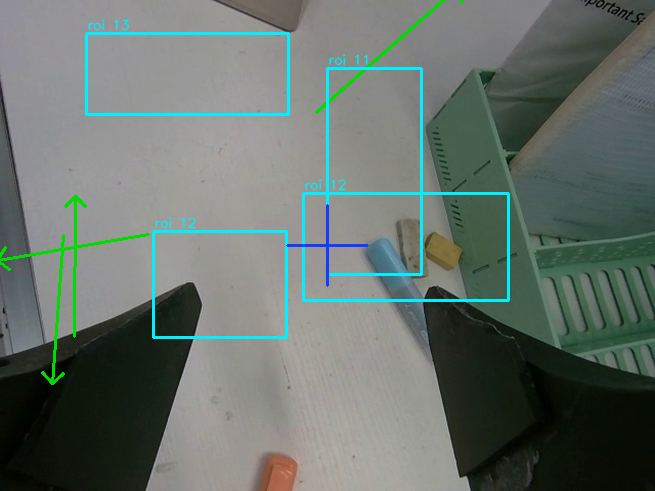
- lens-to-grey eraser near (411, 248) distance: 0.360 m
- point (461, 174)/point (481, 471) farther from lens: point (461, 174)
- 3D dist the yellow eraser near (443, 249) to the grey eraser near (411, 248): 0.031 m
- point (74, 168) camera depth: 0.318 m
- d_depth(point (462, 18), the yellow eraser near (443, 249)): 0.116 m
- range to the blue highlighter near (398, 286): 0.340 m
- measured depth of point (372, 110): 0.407 m
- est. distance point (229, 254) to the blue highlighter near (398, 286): 0.143 m
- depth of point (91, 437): 0.083 m
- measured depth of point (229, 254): 0.329 m
